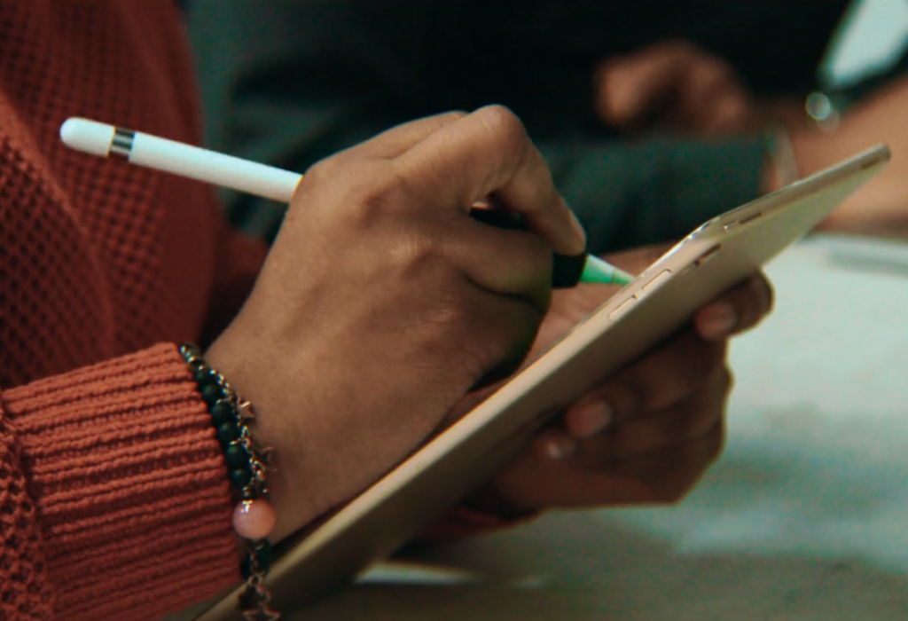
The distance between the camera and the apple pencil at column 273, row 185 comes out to 408 millimeters.
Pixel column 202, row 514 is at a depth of 387 millimeters.
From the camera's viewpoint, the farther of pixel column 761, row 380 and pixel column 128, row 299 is pixel column 761, row 380.
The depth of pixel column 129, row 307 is 461 millimeters.
